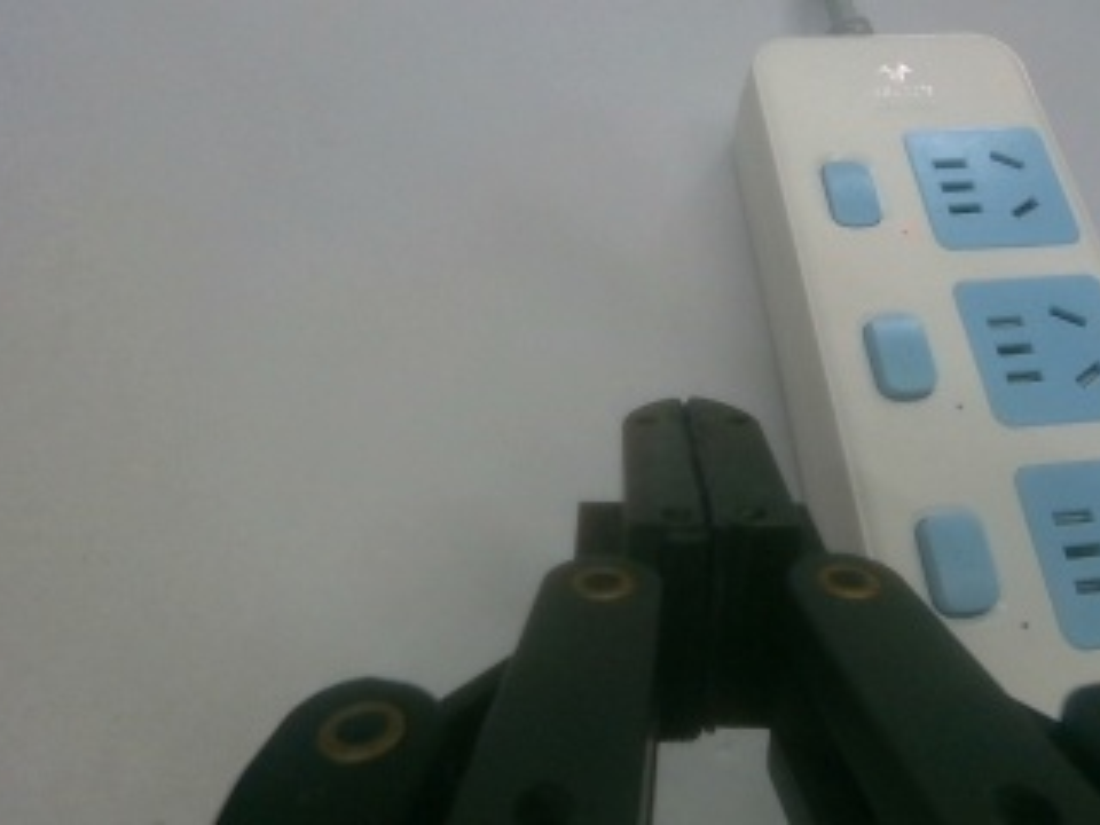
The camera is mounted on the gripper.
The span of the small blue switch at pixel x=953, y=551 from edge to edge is 1.1 cm.
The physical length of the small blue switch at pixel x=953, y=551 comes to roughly 1.8 cm.
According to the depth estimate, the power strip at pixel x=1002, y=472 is 14.1 cm from the camera.
